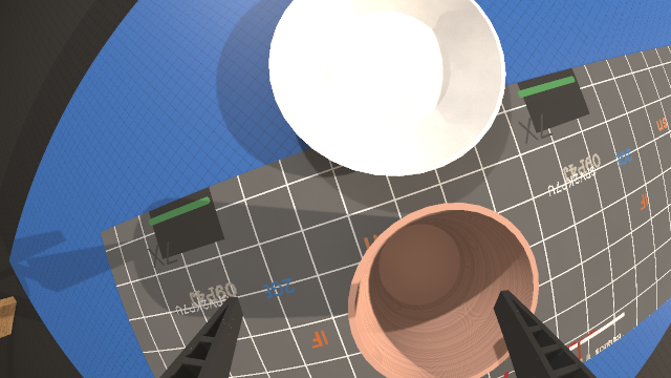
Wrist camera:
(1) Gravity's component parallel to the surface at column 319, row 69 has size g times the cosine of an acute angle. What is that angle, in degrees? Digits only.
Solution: 64
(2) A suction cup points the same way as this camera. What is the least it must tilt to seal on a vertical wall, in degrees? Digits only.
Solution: 85
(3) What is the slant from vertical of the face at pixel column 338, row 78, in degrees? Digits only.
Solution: 90
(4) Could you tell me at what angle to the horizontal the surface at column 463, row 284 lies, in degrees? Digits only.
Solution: 80
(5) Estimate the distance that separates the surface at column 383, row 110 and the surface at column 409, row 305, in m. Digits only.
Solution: 0.13
